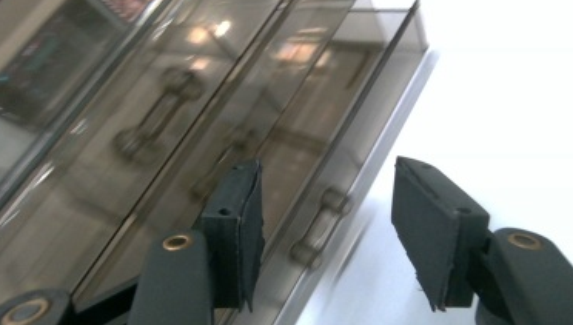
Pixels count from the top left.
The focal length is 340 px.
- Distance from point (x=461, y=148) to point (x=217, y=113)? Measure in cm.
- Looks like 10.3cm.
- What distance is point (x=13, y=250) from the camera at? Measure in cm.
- Approximately 9.5cm.
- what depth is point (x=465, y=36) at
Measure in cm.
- I'd estimate 17.0cm.
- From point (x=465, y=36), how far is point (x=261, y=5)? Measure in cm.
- It comes to 11.1cm.
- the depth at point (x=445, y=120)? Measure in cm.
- The camera is 15.2cm from point (x=445, y=120).
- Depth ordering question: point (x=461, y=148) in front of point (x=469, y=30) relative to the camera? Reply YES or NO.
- YES
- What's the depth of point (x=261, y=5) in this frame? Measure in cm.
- Looks like 12.8cm.
